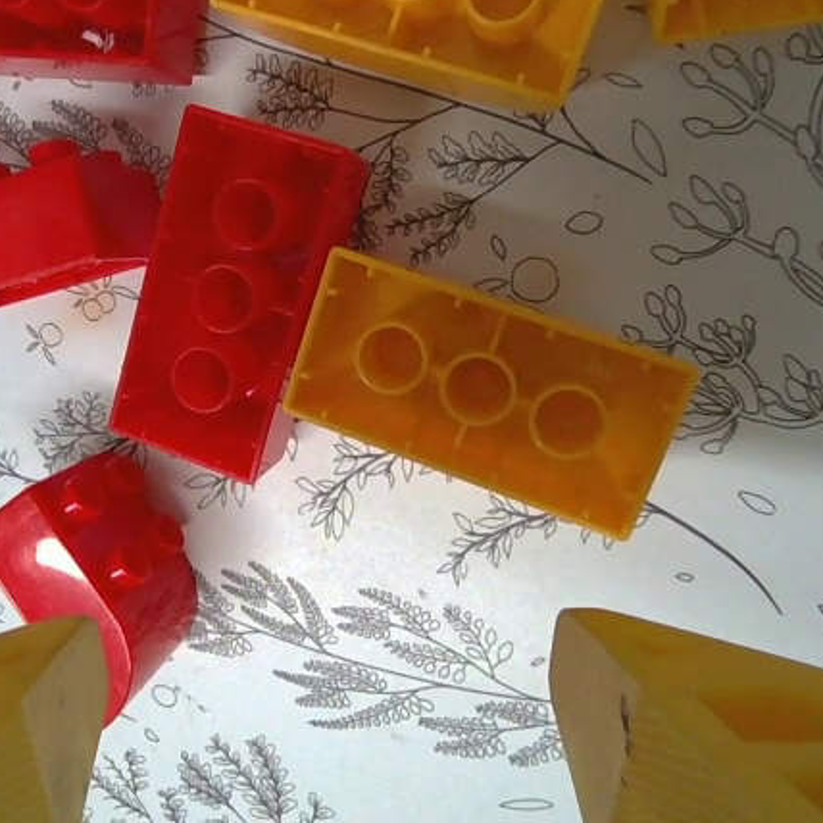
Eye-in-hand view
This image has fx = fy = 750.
Which direction, left or right, aligns the end effector with the rounded red lego @ x=93, y=564?
left

How far left or right of the fingertips is the orange lego @ x=491, y=391? No need to be exact.
3 cm to the right

quick one: wrist camera frame, up or down for the fingers to point at the orange lego @ x=491, y=391
up

how far do the fingers have to go forward to get to the rounded red lego @ x=93, y=564
No need to be exact.
5 cm

